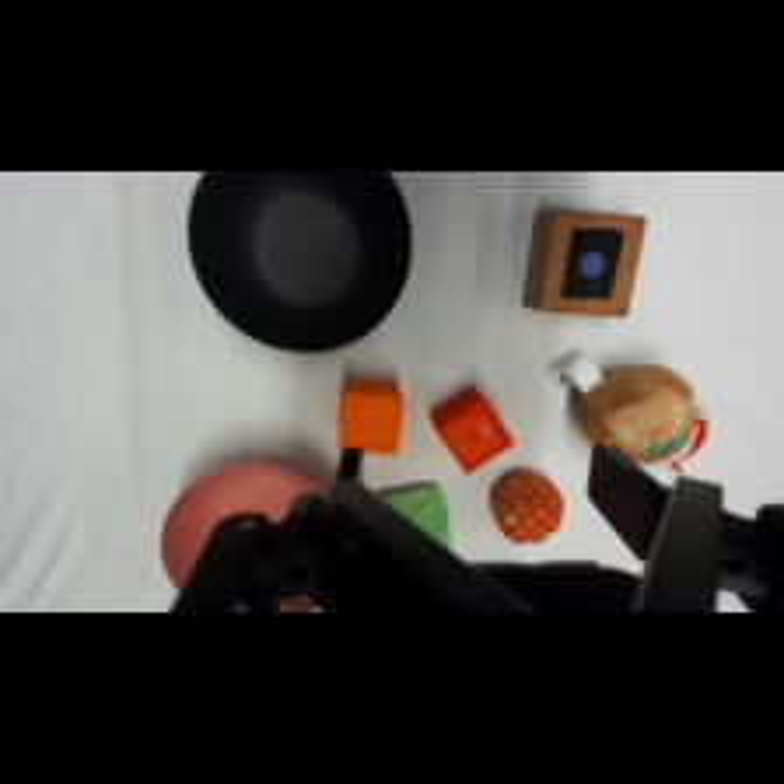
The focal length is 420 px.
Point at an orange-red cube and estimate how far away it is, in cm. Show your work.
Pixel: (470, 425)
Edge pixels: (451, 400), (488, 455)
Span in the image = sqrt((488 - 451)**2 + (455 - 400)**2) = 66 px
True span ~ 6.4 cm
Depth = focal length * true span / span in the image = 420 * 6.4 / 66 = 40.7 cm
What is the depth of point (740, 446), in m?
0.486
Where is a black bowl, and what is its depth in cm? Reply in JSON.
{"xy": [306, 264], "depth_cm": 39.7}
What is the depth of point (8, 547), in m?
0.441
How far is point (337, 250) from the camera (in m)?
0.396
